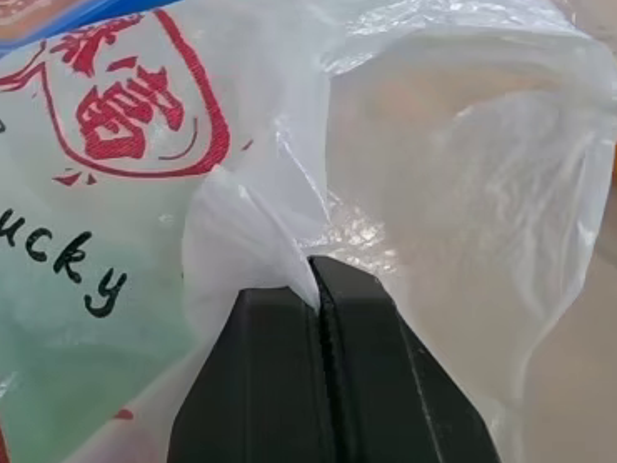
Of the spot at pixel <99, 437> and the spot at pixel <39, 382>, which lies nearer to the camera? The spot at pixel <99, 437>.
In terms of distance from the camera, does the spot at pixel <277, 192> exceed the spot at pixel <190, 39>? No.
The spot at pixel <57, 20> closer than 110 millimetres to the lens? No.
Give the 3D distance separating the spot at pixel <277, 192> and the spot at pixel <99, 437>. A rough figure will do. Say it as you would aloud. Forty-four millimetres.
